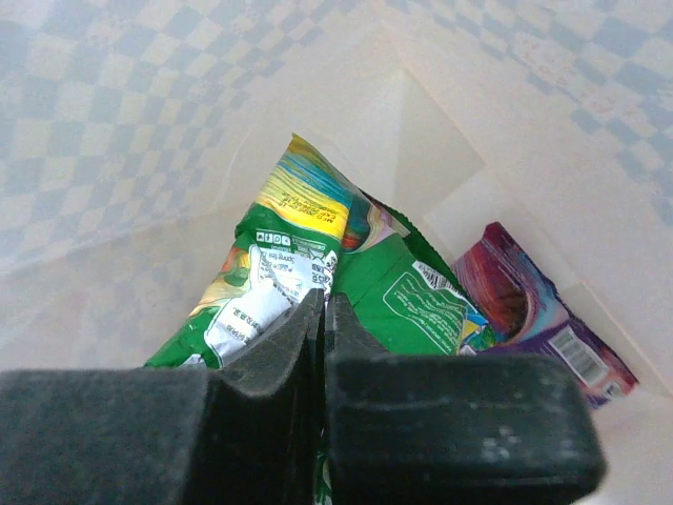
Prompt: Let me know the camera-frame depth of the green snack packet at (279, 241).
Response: around 0.152 meters

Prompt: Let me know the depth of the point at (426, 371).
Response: around 0.034 meters

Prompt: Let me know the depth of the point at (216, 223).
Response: around 0.301 meters

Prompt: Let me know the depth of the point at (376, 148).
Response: around 0.294 meters

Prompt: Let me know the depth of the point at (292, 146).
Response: around 0.176 meters

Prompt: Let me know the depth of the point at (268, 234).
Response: around 0.153 meters

